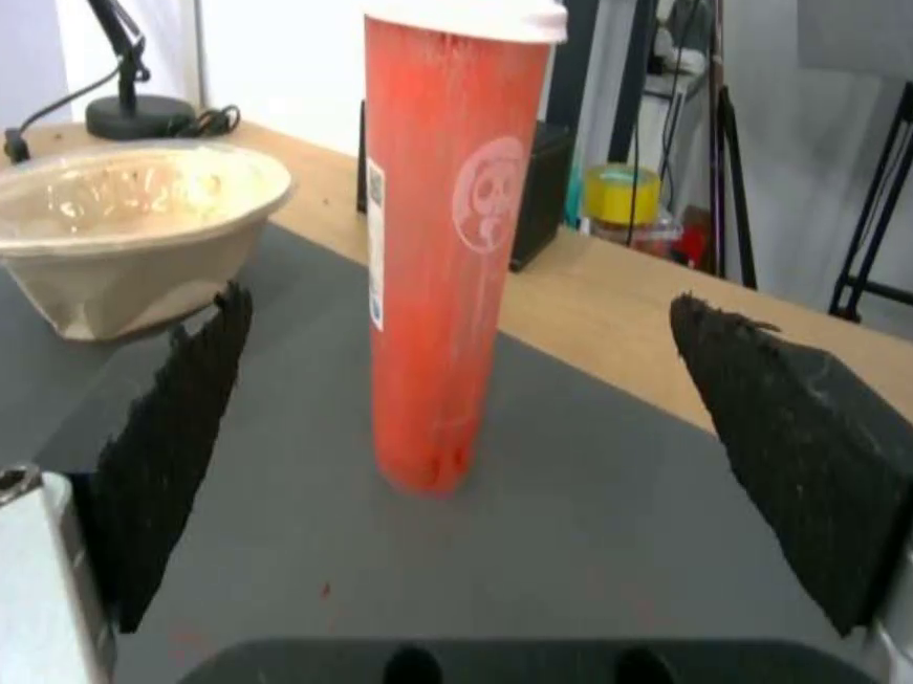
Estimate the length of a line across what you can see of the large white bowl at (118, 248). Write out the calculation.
True size ≈ 12.8 cm
Endpoints: (98, 148), (135, 329)
Size in pixels = √((135 − 98)² + (329 − 148)²) = 185 px
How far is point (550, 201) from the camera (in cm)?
54.4
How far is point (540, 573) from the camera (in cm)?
24.6
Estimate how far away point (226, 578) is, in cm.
23.2
